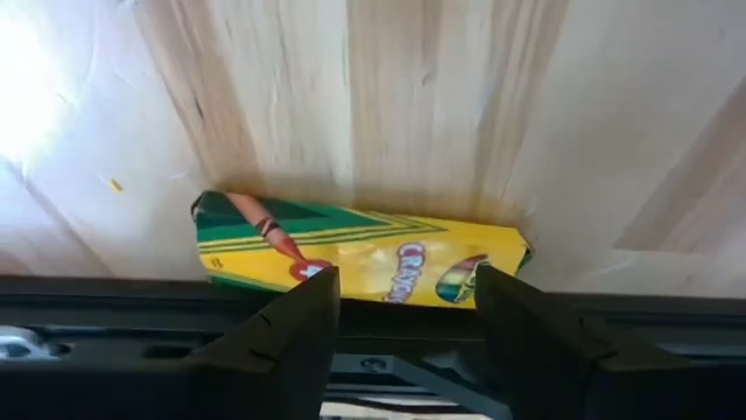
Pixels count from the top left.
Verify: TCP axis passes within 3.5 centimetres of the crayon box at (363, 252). yes
